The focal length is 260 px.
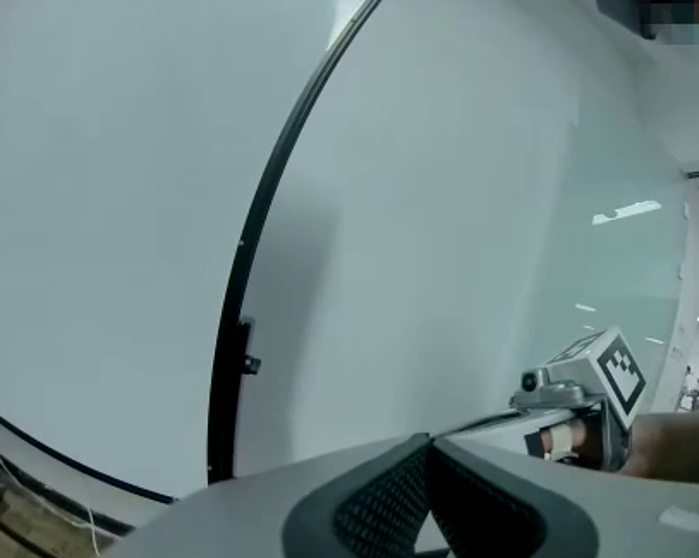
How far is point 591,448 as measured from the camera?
0.111 meters

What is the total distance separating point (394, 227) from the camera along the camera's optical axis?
68.0 centimetres

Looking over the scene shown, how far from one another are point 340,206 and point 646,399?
1.595 m

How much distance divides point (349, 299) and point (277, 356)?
0.230 meters

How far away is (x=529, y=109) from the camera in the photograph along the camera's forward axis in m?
0.729

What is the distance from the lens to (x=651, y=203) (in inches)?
27.06

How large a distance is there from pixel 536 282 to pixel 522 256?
102 mm

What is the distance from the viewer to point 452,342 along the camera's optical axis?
2.212 feet

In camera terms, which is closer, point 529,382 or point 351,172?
point 529,382

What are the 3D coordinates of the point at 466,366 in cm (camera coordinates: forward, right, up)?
(67.3, 33.3, -25.7)

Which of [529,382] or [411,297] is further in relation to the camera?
[411,297]

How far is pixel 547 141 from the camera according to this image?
72.5 centimetres

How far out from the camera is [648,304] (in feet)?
2.161

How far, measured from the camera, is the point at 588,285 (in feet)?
2.237

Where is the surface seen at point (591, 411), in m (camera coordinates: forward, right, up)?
(0.117, 0.169, -0.095)

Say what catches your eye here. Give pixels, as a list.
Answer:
- whiteboard (88, 203)

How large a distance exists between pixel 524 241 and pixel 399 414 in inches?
26.28
